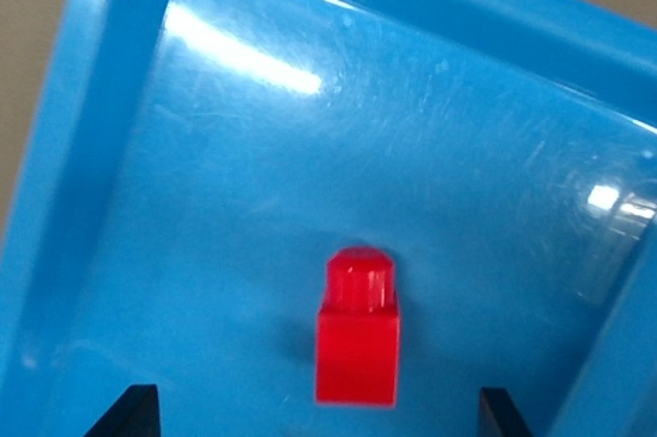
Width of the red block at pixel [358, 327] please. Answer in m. Best guess: 0.031m.
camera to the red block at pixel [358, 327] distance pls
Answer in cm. About 20.2cm.
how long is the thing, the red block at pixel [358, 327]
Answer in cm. close to 6.2cm
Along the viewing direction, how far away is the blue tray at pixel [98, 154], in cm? 21.4cm.
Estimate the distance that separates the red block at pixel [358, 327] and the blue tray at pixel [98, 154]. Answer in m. Around 0.123m.
